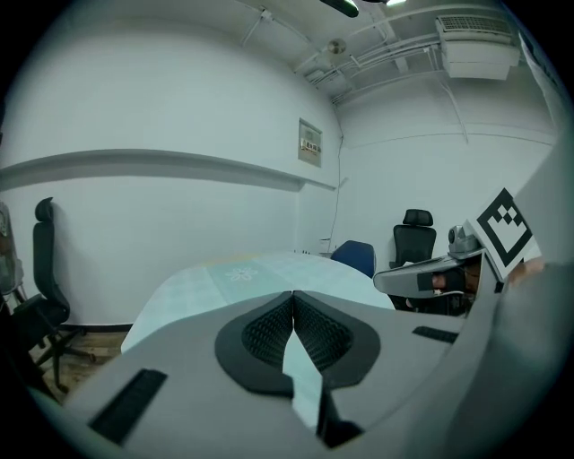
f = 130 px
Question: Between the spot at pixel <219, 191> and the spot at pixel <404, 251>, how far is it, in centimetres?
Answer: 195.1 cm

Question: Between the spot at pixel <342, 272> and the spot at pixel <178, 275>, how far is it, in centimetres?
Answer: 83.8 cm

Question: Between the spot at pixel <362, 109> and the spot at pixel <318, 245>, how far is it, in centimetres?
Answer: 217.6 cm

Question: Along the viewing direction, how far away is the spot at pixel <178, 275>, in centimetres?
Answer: 52.0 cm

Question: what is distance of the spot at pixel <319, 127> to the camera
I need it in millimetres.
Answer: 1559 mm

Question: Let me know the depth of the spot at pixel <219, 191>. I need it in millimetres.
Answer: 1055 mm

